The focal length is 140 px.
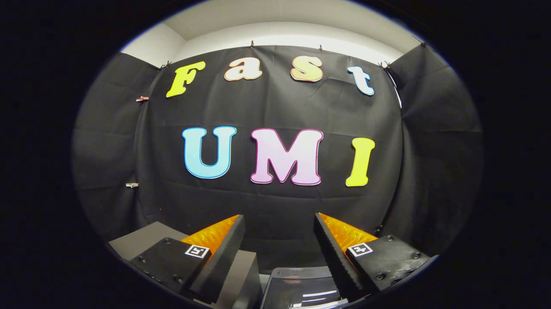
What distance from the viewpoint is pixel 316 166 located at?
25.93 inches

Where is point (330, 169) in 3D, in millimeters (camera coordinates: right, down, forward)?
(268, 83, 660)

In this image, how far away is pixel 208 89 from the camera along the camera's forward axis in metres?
0.707

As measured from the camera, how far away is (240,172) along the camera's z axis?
67.2 cm

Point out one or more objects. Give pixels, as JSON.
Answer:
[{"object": "dark glossy transparent lid", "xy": [303, 289]}, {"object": "grey box", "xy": [242, 275]}]

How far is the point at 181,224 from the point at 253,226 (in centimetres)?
51.1

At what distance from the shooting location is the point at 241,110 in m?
0.690

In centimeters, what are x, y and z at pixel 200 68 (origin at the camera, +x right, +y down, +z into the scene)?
(-54.4, -71.7, 72.9)

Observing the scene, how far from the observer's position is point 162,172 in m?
0.687

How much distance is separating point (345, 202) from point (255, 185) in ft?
1.583

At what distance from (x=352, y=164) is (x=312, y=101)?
424mm

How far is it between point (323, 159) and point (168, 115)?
38.76 inches

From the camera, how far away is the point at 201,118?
696 mm

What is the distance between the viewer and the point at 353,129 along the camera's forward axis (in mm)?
664

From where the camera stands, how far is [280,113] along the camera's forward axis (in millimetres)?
678
